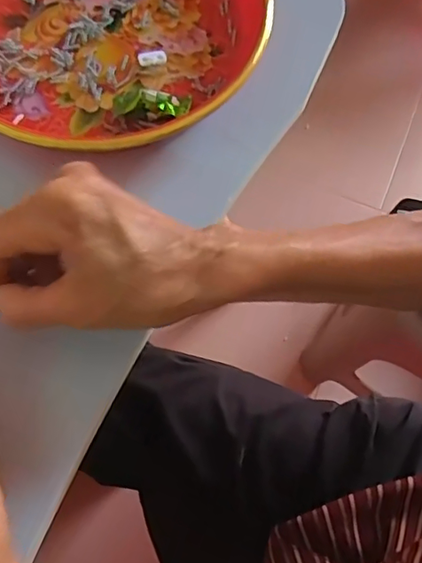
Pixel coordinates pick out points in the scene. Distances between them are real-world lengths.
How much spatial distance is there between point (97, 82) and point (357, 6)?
4.099ft

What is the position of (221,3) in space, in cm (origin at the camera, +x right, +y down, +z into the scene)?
(0.7, -19.0, 38.4)

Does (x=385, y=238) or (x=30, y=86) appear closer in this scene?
(x=385, y=238)

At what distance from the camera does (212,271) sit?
250mm

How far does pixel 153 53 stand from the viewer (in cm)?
36.0

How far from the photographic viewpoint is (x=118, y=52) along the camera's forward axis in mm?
362

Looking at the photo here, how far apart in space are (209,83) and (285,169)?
84.6cm

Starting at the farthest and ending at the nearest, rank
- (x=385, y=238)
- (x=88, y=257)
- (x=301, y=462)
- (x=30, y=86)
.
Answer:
(x=301, y=462) → (x=30, y=86) → (x=385, y=238) → (x=88, y=257)

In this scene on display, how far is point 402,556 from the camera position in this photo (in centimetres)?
32.2

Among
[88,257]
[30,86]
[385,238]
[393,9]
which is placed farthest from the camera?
[393,9]

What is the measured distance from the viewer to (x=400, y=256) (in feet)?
0.899

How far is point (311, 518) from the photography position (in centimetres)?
37.4

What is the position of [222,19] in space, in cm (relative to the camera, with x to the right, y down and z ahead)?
(0.7, -17.6, 37.6)

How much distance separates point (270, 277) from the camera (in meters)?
0.256

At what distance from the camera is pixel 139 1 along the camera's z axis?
38.0 centimetres

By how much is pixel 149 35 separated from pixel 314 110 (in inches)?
37.34

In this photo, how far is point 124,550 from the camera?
971 millimetres

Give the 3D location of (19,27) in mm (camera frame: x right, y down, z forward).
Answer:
(-127, -167, 364)

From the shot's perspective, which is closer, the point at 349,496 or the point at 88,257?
the point at 88,257

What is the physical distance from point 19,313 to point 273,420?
244 millimetres

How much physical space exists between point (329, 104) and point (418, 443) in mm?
1025

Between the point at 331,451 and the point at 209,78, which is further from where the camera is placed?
the point at 331,451
